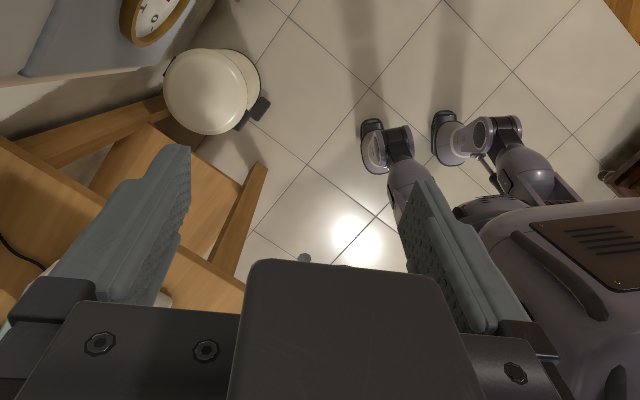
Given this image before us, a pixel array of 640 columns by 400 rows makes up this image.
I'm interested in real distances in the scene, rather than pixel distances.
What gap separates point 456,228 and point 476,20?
1495mm

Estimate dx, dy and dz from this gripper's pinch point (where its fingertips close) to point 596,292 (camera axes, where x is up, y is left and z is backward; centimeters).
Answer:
(-9.5, -27.8, -19.3)

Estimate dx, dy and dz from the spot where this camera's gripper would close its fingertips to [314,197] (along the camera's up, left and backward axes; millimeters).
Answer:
(7, 17, -1445)

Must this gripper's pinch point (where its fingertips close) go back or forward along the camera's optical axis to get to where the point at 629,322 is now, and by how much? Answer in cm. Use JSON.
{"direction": "forward", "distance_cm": 15.5}

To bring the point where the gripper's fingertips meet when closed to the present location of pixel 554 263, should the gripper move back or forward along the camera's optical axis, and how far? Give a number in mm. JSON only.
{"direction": "forward", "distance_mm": 221}

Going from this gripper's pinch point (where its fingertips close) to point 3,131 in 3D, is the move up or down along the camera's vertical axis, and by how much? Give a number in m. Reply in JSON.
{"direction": "up", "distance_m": 0.124}

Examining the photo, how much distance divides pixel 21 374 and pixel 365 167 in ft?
4.527

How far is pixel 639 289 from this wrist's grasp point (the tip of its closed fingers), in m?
0.377

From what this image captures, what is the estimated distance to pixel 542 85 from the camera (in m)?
1.445

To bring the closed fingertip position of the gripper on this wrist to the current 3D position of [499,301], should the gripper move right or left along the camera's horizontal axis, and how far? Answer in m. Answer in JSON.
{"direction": "right", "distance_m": 0.059}

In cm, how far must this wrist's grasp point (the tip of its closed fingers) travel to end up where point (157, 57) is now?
15.2

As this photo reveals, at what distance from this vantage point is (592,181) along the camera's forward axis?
161.7 centimetres

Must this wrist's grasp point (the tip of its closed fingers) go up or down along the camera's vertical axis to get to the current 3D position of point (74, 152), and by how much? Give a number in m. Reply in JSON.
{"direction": "up", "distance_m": 0.103}

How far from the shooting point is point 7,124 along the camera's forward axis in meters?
0.671

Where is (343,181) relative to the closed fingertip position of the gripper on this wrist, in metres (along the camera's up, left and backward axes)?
(0.077, -0.111, -1.419)

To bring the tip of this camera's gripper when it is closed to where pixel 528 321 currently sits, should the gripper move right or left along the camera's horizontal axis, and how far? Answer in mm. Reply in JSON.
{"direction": "right", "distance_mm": 64}

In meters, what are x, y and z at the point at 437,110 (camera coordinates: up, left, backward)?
(0.367, -0.482, -1.470)

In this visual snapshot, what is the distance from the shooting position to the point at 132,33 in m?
0.165

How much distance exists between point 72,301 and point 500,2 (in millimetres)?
1624

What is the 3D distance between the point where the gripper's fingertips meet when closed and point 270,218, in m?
1.496
